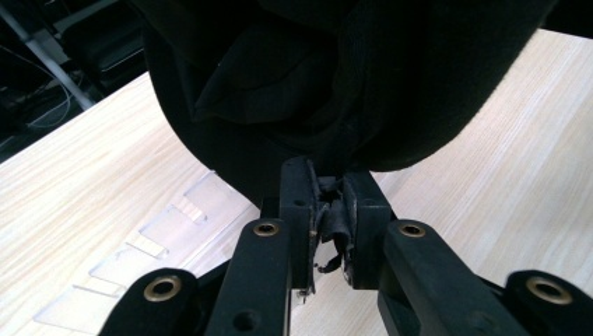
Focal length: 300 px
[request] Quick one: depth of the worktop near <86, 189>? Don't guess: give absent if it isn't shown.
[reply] Somewhere near 34.0 centimeters.
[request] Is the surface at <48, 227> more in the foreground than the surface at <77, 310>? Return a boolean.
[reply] False
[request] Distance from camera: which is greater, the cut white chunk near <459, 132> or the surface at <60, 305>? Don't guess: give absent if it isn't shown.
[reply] absent
